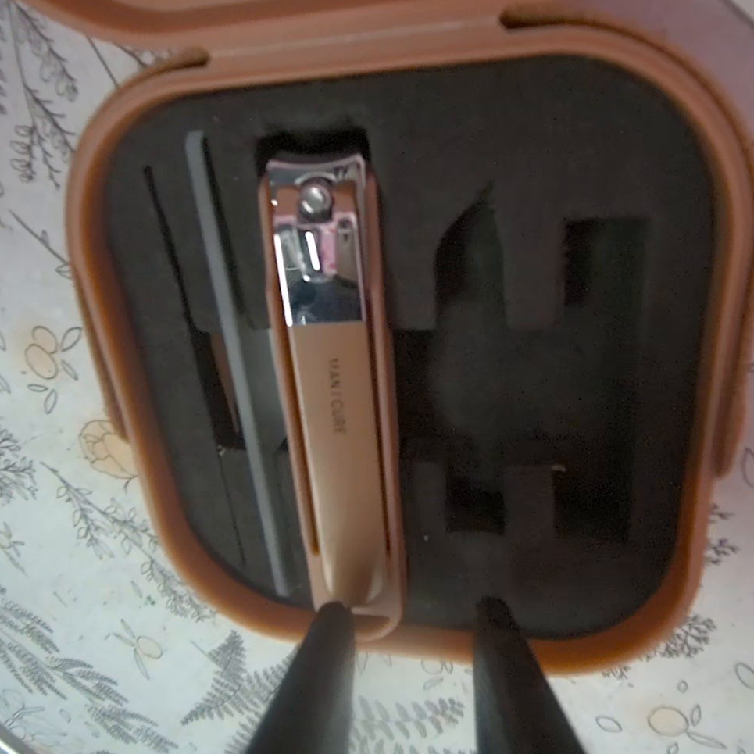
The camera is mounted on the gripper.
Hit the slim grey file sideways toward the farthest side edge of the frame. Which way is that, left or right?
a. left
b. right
b. right
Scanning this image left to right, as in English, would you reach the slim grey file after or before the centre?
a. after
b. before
b. before
